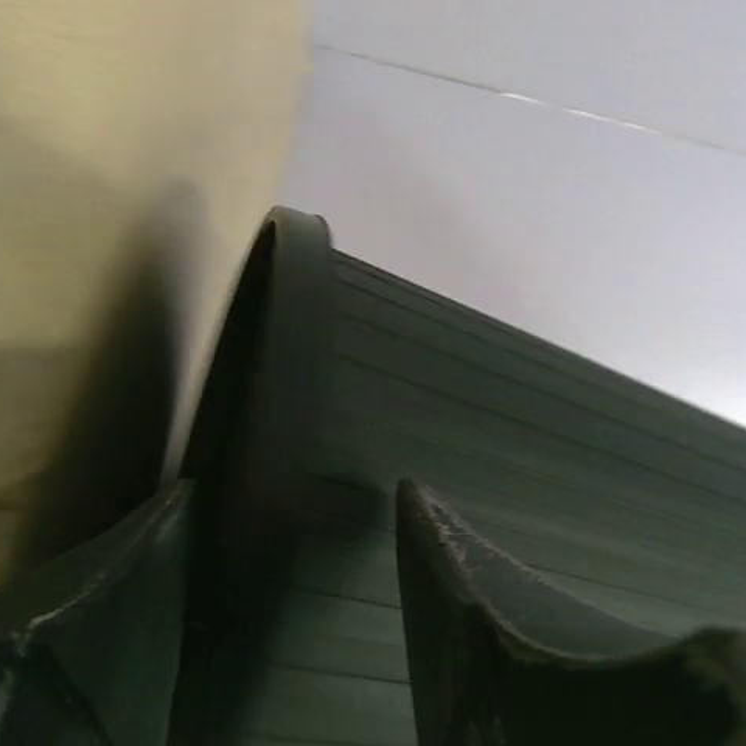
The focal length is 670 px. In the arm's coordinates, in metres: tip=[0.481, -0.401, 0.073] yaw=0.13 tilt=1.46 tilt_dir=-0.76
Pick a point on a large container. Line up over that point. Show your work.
Large container: pixel (378, 387)
Going straight down, the gripper lands at: (31, 439)
Error right in the picture ≈ 0.025 m
Error up in the picture ≈ -0.005 m (measured parallel to the ground, though from here the point appears above the landing spot)
Picture right, in the arm's axes = (cos(yaw), sin(yaw)) = (cos(0.13), sin(0.13)) = (0.992, 0.130)
Picture up, in the arm's axes = (-sin(yaw), cos(yaw)) = (-0.130, 0.992)
Move = error right · picture right + error up · picture up = 0.025 · (0.992, 0.130) + (-0.005) · (-0.130, 0.992) = (0.025, -0.002) m
Goal = tip + move = (0.481, -0.401) + (0.025, -0.002) = (0.506, -0.403) m
Length of the move = √(0.025² + (-0.002)²) = 0.025 m
Lined up to begin with (within 0.02 m)? 0.025 ≥ 0.02, so no
